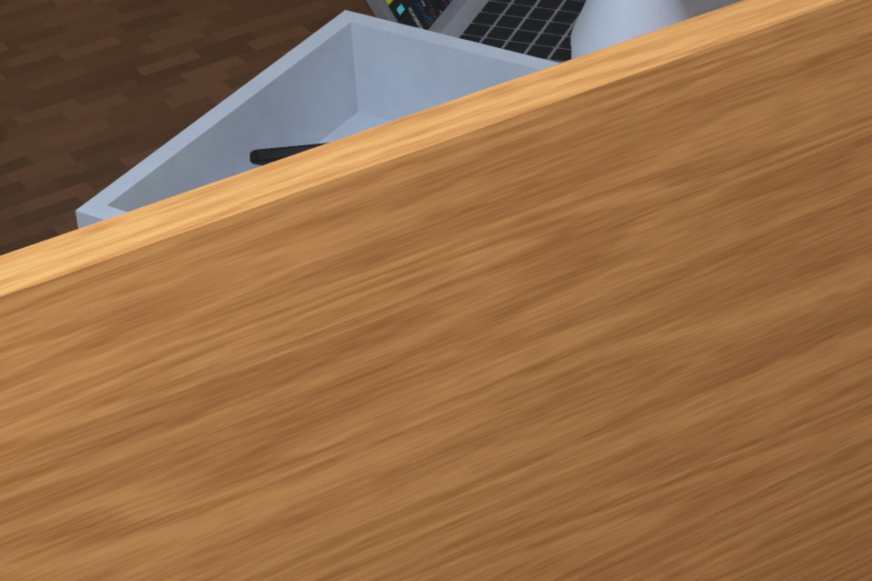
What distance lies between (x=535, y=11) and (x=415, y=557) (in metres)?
1.01

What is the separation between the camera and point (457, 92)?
159.5 centimetres

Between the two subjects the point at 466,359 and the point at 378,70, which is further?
the point at 378,70

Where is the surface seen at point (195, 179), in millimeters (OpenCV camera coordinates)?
(-157, -73, 1504)

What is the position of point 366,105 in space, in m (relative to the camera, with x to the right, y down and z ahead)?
(-0.050, -0.132, 1.649)

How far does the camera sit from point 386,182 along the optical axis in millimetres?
701

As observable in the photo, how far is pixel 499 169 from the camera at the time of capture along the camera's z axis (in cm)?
72.3

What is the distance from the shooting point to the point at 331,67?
161.1 cm

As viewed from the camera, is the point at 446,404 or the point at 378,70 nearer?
the point at 446,404

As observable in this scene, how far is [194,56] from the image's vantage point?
5.724 feet

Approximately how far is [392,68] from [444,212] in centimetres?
90.8

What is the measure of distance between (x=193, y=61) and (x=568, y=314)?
1012mm

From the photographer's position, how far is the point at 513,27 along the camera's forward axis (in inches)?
68.11

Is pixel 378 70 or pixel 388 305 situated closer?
pixel 388 305

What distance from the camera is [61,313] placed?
0.66 m

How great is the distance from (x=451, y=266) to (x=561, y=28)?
39.94 inches

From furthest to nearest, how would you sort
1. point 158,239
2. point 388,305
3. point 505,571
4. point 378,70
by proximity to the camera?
point 378,70
point 505,571
point 388,305
point 158,239

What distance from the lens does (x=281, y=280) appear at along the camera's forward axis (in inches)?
27.45

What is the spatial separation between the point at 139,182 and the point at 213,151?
0.255ft

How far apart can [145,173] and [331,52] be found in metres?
0.20

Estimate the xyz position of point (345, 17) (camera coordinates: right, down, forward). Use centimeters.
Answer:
(-6.4, -19.2, 162.2)

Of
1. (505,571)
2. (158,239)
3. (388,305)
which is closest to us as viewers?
(158,239)

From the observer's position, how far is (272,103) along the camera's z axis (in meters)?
1.56
